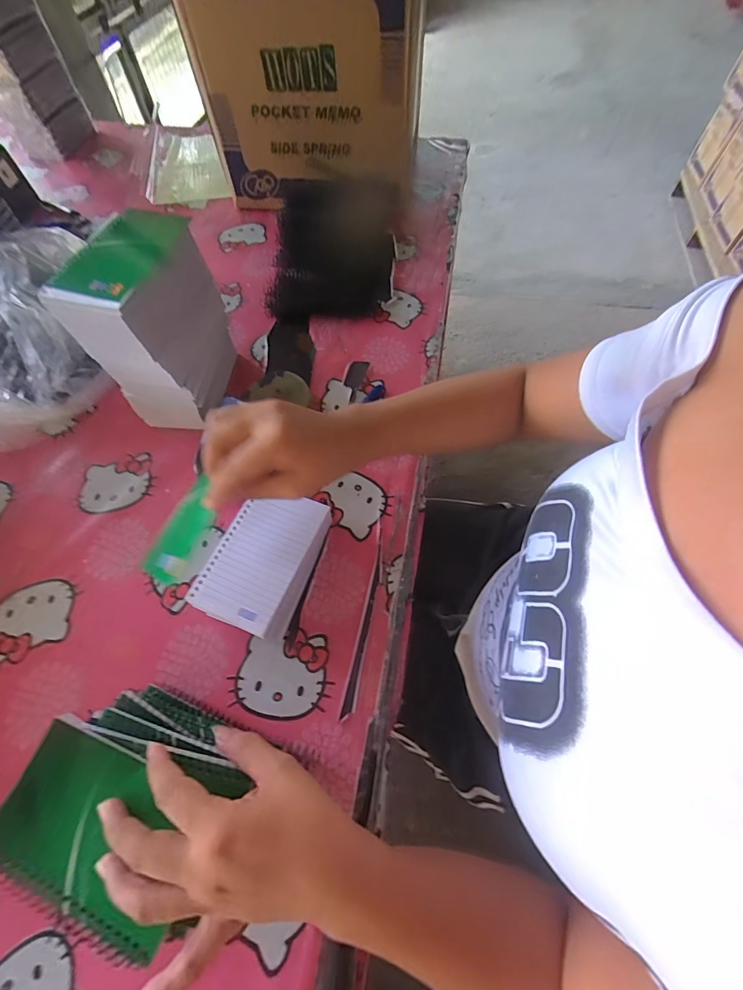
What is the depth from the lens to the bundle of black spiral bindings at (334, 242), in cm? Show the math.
Opposite edges: (336, 178), (336, 319)
True size parallel to the image plane ~ 21.5 cm
Size in pixels = 319 - 178 = 141 px
Focal length ~ 400 px
Depth = focal length * true size / size in pixels = 400 * 21.5 / 141 = 61.0 cm
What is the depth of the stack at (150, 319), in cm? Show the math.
Opposite edges: (88, 239), (223, 398)
True size parallel to the image plane ~ 23.2 cm
Size in pixels = sqrt((223 - 88)**2 + (398 - 239)**2) = 209 px
Depth = focal length * true size / size in pixels = 400 * 23.2 / 209 = 44.4 cm
